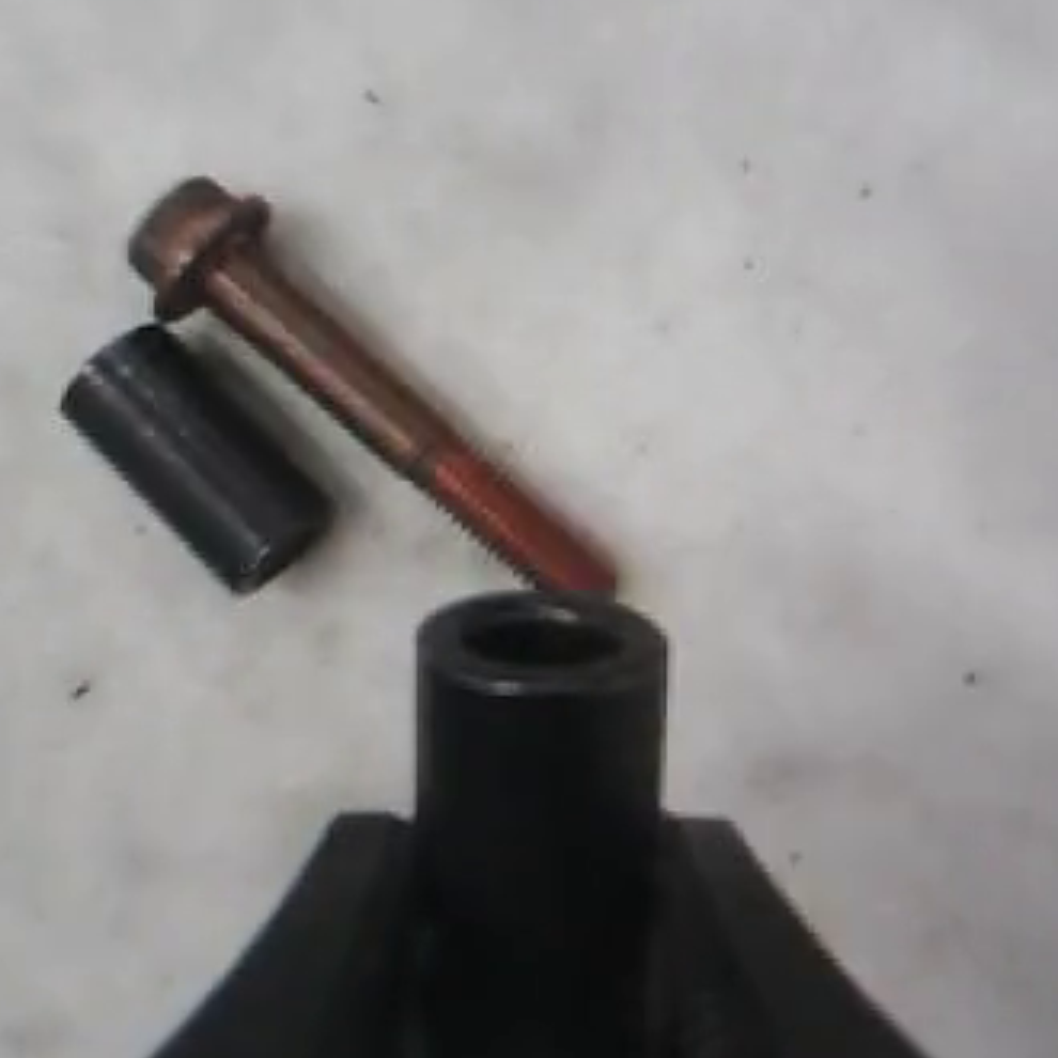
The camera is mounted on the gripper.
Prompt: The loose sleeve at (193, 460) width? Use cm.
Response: 1.7

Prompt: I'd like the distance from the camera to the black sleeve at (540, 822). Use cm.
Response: 10.5

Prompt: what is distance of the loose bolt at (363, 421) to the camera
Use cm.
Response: 18.7

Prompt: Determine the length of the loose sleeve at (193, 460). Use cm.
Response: 3.4

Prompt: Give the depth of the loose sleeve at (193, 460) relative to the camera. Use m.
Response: 0.187

